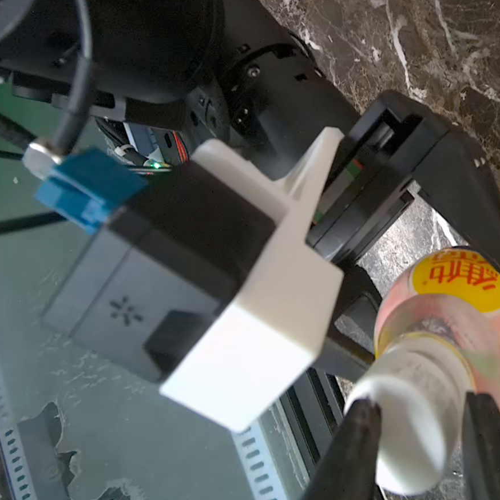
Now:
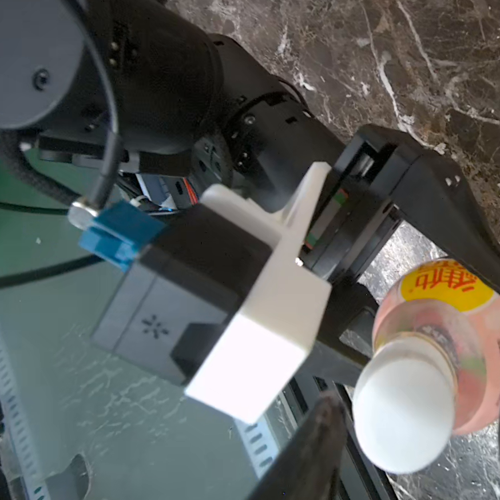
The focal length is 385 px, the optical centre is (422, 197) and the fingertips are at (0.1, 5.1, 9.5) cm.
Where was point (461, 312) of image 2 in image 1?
[482, 313]
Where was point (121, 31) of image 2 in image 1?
out of view
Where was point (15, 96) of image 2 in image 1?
out of view
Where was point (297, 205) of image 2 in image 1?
[305, 174]
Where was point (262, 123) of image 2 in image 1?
[268, 77]
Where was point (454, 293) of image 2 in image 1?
[474, 290]
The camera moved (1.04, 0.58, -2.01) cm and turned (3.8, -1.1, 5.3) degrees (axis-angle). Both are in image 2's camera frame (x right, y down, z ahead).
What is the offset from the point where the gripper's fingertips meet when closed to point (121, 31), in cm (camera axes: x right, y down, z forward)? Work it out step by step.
In image 1: out of view, so can't triangulate
Depth ≈ 12.8 cm
Right of the camera ≈ -10.1 cm
Down from the camera ≈ -5.2 cm
Offset = (right, down, depth) − fingertips = (-10.1, -5.2, 12.8) − (0.1, 5.1, 9.5) = (-10.2, -10.3, 3.3) cm
Is that point where the fingertips would close? no
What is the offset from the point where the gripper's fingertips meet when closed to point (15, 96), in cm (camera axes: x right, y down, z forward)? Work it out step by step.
In image 1: out of view, so can't triangulate
Depth ≈ 12.1 cm
Right of the camera ≈ -12.9 cm
Down from the camera ≈ -3.0 cm
Offset = (right, down, depth) − fingertips = (-12.9, -3.0, 12.1) − (0.1, 5.1, 9.5) = (-13.0, -8.1, 2.6) cm
Is that point where the fingertips would close? no
